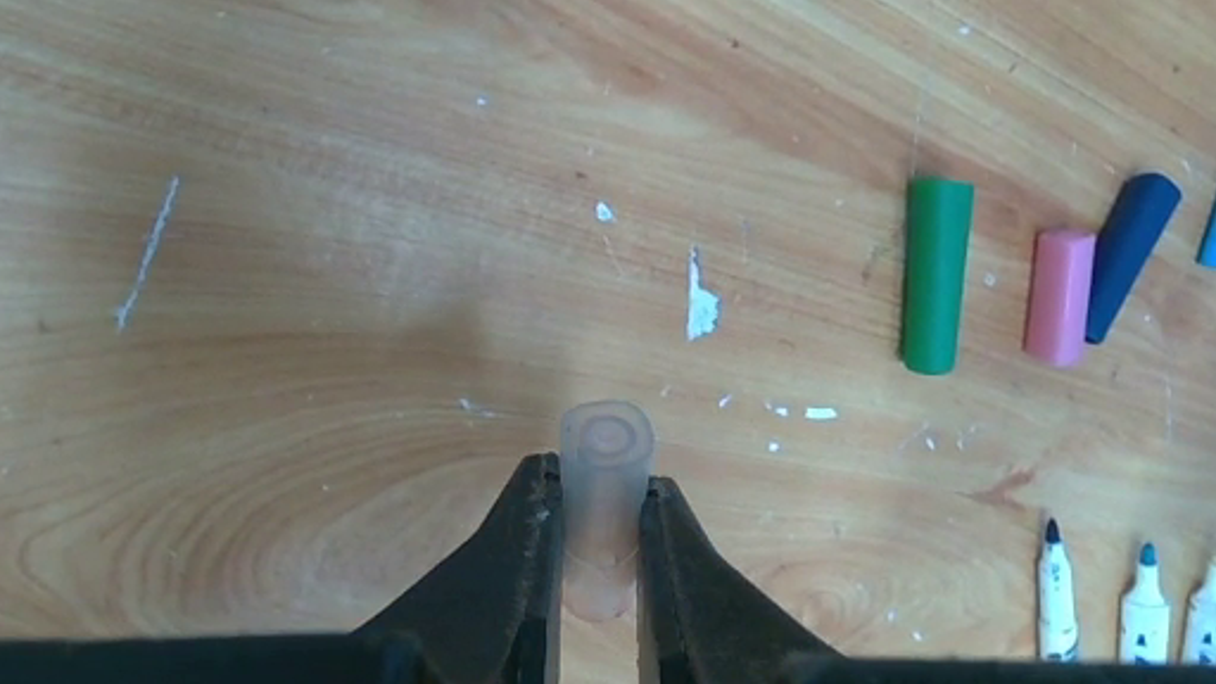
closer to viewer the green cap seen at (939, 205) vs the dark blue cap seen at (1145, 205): The green cap.
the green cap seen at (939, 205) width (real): 11 mm.
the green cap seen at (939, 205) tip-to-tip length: 41 mm.
